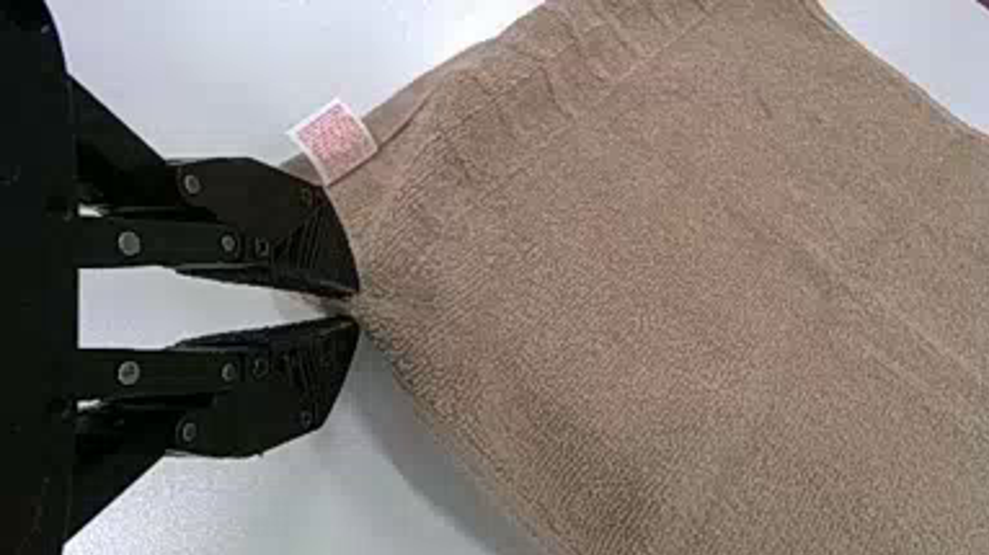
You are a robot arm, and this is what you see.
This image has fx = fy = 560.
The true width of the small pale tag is 2.7 cm.
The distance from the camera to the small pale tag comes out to 24.0 cm.
